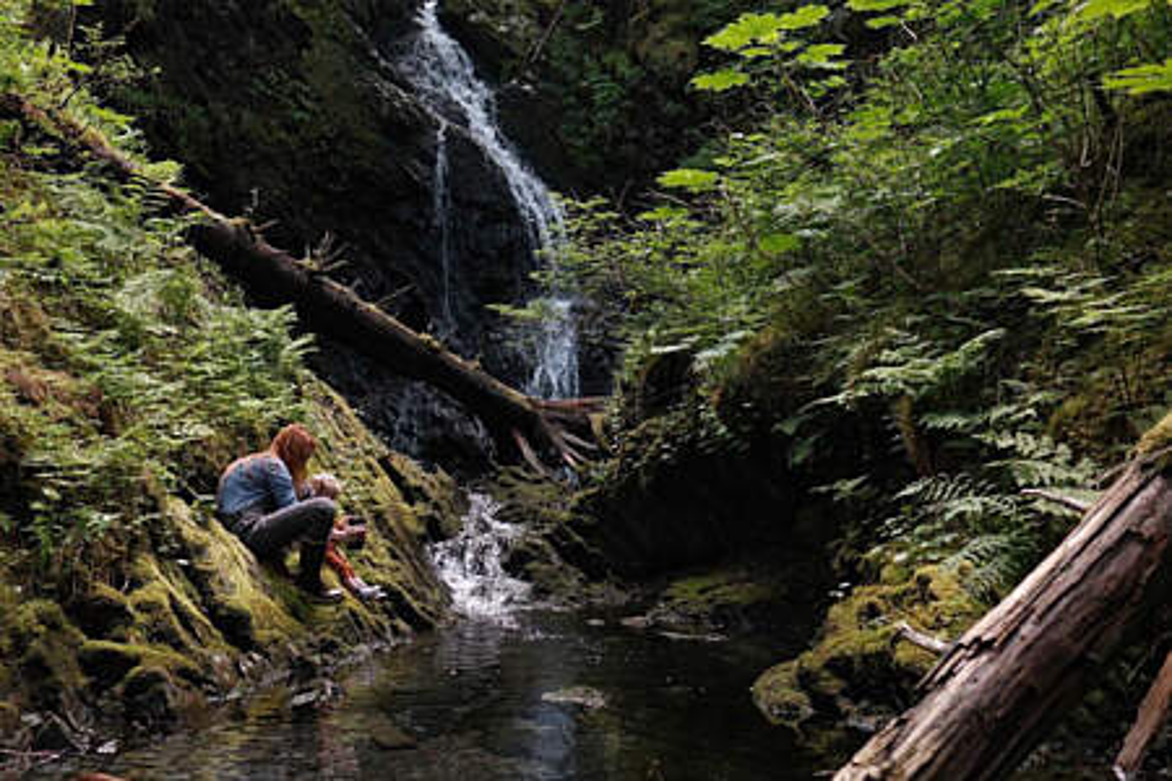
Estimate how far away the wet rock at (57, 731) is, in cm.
367.0
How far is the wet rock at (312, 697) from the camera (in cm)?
495.3
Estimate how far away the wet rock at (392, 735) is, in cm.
429.7
